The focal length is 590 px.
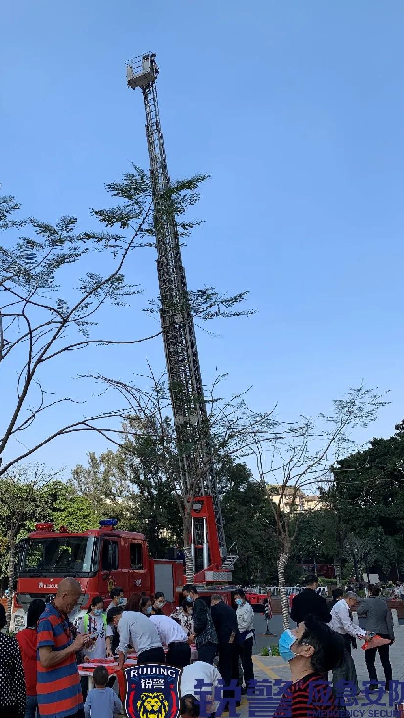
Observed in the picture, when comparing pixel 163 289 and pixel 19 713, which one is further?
pixel 163 289

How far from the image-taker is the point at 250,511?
4097 cm

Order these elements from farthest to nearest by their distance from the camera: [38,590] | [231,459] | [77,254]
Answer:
[231,459]
[38,590]
[77,254]

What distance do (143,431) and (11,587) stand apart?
756cm

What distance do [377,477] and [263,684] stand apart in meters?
16.5

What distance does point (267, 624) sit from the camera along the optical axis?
2242 cm

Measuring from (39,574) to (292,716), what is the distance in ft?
32.6

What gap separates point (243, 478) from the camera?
38.6 m

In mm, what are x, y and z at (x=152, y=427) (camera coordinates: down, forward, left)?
(1979, 16977, 1414)

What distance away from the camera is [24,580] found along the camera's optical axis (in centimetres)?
1171

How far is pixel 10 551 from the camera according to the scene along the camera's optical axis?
2750 centimetres

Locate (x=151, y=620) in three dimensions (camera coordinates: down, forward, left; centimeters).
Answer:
(306, 693, 59)

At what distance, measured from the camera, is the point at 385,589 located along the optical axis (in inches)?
1329

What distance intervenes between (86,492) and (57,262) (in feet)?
113

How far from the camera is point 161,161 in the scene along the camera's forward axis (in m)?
26.5

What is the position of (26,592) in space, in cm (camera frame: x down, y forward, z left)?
(455, 1153, 341)

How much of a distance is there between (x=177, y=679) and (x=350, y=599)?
14.2 feet

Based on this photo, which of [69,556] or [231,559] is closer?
[69,556]

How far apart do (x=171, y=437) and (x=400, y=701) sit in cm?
878

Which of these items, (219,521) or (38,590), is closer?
(38,590)

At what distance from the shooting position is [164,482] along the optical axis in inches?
1277

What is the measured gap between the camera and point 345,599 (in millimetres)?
8225

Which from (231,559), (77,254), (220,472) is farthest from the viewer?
(220,472)
